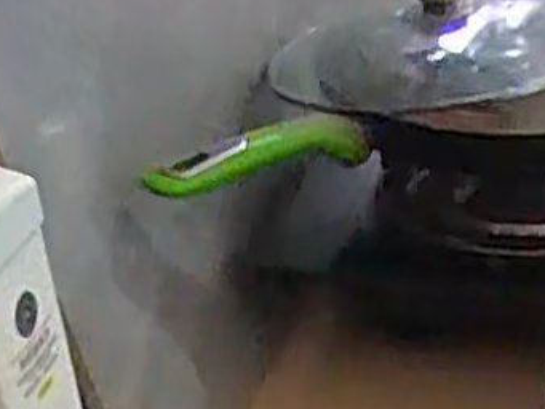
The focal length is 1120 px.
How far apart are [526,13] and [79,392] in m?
0.452

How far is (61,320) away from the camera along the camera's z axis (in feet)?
1.882

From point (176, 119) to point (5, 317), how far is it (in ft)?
0.860

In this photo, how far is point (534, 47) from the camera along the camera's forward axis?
0.781 metres

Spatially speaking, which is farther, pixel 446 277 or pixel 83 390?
pixel 446 277

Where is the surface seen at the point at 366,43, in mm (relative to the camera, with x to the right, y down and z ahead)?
(71, -120, 847)

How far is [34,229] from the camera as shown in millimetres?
540

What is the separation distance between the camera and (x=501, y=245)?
0.755 meters

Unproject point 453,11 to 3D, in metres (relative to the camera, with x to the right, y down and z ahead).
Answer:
(0.130, -0.139, 0.813)

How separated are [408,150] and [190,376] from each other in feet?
0.716

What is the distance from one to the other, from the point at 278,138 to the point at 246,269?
0.113 metres

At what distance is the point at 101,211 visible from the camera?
0.624 m

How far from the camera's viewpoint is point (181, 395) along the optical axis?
676 mm

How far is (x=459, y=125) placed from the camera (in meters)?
0.751

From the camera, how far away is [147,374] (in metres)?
0.652

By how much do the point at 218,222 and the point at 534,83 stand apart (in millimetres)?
224

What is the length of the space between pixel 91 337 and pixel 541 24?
0.428 m

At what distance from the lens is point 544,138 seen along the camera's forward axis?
72.4 cm

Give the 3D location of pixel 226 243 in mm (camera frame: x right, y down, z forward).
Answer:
(-31, 26, 739)
